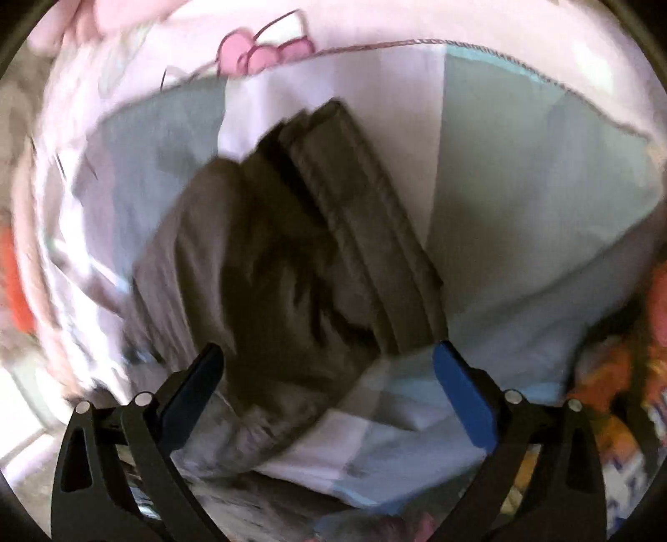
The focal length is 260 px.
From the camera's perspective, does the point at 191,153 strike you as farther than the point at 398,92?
Yes

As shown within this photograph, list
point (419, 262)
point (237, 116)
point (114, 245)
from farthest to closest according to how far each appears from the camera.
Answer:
point (114, 245), point (237, 116), point (419, 262)

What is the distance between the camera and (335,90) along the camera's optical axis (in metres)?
0.125

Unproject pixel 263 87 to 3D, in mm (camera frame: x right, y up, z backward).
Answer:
(-43, 122, -133)

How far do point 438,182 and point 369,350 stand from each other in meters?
0.099

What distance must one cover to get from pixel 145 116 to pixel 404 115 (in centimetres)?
22.6

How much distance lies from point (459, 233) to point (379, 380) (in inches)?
3.99

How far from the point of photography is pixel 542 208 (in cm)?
10.7

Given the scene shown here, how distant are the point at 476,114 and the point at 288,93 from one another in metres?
0.114

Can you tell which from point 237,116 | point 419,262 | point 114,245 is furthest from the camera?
point 114,245

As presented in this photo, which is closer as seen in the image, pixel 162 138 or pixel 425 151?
pixel 425 151

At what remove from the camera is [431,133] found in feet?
0.391

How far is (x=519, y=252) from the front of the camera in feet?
0.381

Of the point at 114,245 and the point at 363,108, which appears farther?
the point at 114,245

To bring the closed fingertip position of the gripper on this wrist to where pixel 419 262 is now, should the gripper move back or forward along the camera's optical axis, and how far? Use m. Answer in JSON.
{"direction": "back", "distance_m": 0.023}

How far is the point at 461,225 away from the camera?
0.410 ft

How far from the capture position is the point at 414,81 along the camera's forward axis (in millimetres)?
112

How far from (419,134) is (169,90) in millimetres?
210

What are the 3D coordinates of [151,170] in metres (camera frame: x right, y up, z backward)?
(-0.157, 0.091, -0.175)

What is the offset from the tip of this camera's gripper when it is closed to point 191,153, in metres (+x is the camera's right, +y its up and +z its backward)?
(-0.106, 0.128, -0.031)

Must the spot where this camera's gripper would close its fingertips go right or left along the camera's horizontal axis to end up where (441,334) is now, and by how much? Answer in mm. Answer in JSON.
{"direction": "right", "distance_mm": 51}

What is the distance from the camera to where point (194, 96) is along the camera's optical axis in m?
0.145

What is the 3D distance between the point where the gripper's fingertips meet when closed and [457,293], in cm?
7.5

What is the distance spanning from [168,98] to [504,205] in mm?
263

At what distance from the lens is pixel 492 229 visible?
0.119 metres

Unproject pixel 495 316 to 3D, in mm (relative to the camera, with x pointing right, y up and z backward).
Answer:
(95, -25, -123)

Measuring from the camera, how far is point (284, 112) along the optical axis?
0.137 m
